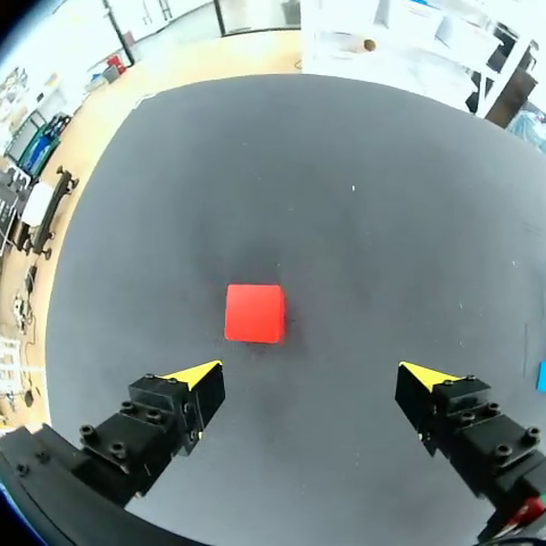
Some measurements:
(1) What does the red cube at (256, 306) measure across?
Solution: 3.2 centimeters
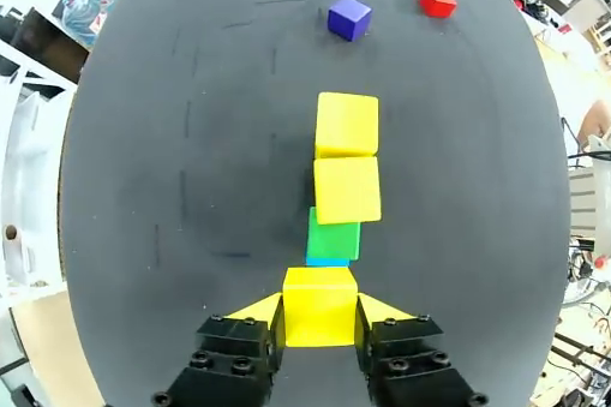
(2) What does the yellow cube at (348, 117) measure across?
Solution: 3.0 centimeters
